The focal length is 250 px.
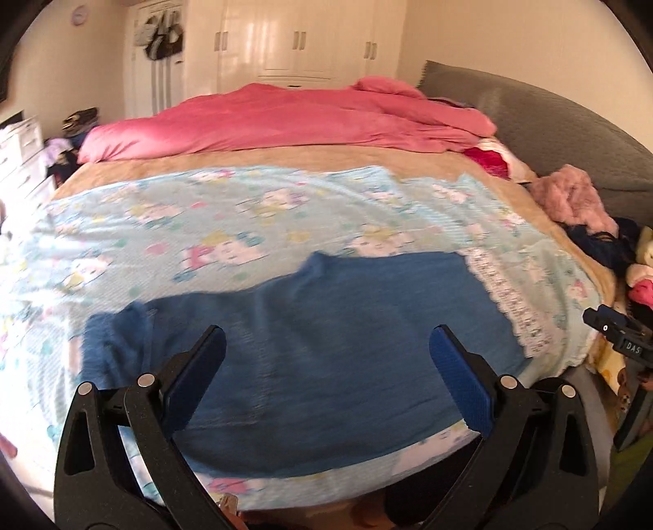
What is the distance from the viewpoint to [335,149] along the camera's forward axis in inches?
28.82

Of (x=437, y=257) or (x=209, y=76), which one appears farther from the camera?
(x=209, y=76)

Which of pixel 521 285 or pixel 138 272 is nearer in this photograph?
pixel 138 272

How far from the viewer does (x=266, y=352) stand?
0.704 ft

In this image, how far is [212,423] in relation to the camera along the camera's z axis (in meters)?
0.150

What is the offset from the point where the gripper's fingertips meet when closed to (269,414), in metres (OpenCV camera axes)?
(-0.046, 0.089, 0.042)

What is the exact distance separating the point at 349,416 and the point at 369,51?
307.6cm

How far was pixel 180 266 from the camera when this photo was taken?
0.294 metres

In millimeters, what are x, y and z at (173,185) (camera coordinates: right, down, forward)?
(-331, -163, 456)

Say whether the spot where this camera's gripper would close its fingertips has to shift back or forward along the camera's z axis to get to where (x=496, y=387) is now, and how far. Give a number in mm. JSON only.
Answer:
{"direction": "back", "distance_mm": 70}

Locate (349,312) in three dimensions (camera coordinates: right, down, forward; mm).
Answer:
(25, 54, 261)

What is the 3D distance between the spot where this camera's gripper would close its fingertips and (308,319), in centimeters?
12.3

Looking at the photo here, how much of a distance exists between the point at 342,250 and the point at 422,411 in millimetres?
237

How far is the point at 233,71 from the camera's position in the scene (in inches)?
74.14

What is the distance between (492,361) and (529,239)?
0.419 m

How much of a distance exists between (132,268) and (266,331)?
22.6 cm

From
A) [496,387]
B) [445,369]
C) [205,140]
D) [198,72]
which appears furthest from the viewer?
[198,72]

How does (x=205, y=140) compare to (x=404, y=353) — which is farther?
(x=205, y=140)

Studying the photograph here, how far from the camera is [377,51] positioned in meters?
2.024

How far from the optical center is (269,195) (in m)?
0.452

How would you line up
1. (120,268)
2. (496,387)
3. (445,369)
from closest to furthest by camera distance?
1. (496,387)
2. (445,369)
3. (120,268)

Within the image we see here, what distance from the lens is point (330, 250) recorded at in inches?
13.98

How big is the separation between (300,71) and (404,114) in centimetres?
178.5

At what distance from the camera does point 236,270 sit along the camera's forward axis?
1.001 ft

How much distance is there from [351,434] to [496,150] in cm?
133.5

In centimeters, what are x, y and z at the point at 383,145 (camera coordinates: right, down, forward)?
(21.3, -42.8, 85.2)

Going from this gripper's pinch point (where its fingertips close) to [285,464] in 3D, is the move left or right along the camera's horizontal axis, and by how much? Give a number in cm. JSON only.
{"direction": "left", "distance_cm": 3.1}
